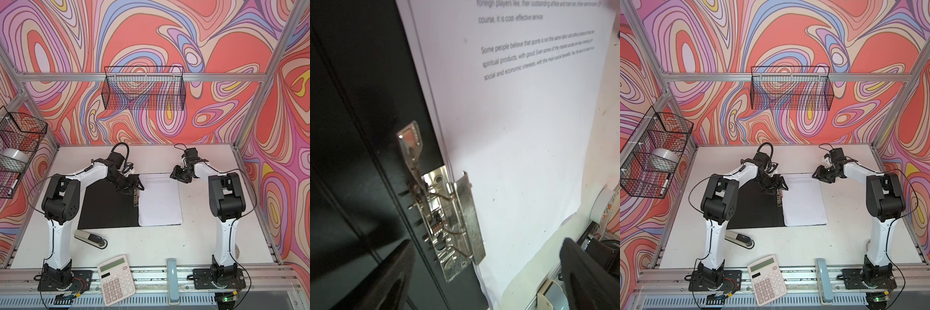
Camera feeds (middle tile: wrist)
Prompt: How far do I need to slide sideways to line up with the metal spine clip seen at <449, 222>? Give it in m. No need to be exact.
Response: About 0.02 metres left, I think.

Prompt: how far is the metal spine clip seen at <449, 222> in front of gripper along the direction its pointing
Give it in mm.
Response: 25 millimetres ahead.

